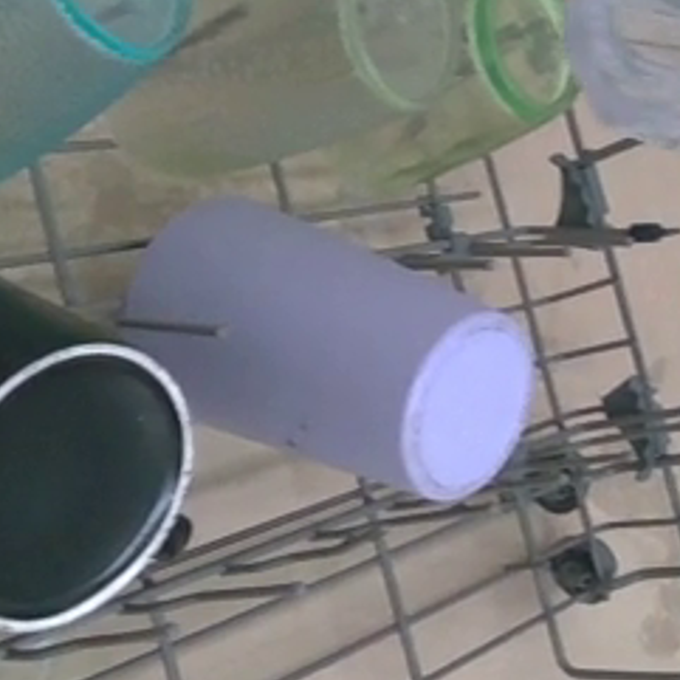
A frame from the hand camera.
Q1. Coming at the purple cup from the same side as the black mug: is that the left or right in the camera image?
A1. left

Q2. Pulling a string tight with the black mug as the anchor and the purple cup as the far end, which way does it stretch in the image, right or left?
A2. right

